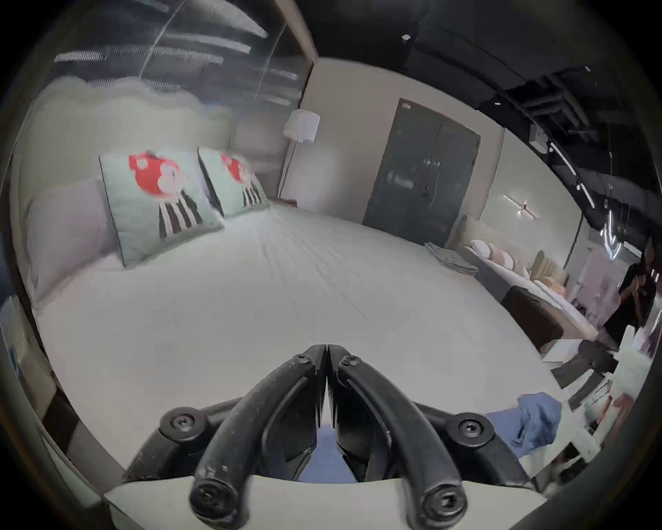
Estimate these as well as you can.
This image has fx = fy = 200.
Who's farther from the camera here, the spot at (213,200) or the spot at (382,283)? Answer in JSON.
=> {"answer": "spot at (213,200)"}
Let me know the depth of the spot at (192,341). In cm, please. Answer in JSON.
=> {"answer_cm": 25.9}
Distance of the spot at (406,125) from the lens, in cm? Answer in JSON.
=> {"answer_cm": 224.0}
